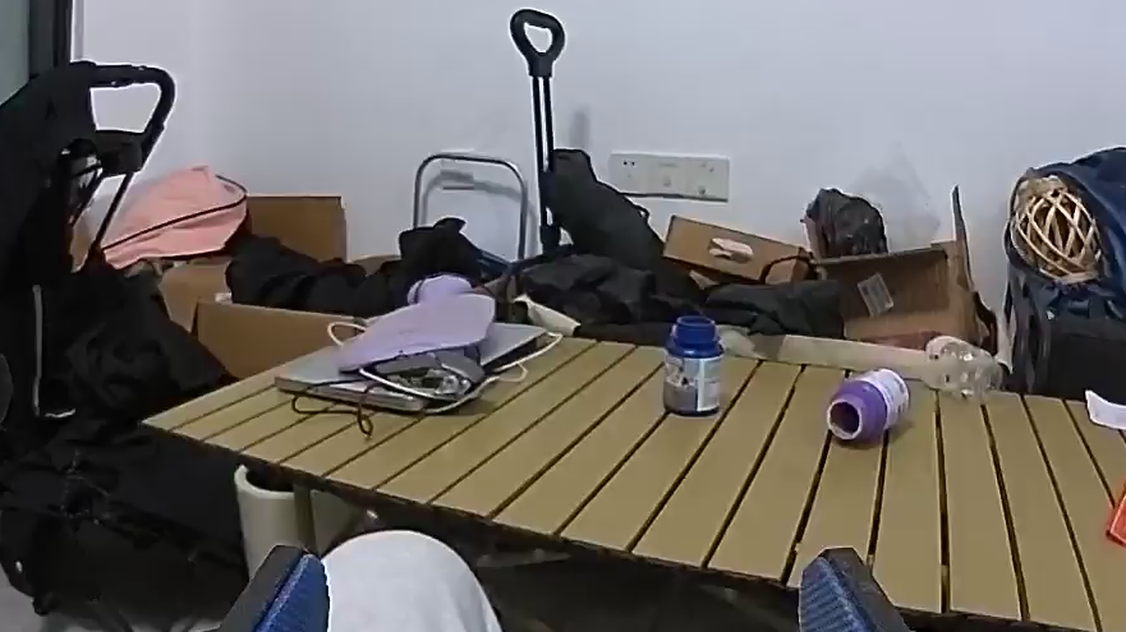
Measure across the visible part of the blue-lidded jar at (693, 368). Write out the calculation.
Actual span ≈ 10.7 cm
Edge pixels: (691, 414), (696, 314)
Apparent span = sqrt((696 - 691)^2 + (414 - 314)^2) = 100 px
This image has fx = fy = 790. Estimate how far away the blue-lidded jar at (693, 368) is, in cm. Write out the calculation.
Distance = focal length * actual span / apparent span = 790 * 10.7 / 100 = 84.5 cm
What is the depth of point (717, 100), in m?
1.50
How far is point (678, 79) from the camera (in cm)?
152.1
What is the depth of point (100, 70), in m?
1.07
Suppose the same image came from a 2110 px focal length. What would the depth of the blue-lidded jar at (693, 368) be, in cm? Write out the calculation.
Distance = focal length * actual span / apparent span = 2110 * 10.7 / 100 = 225.8 cm
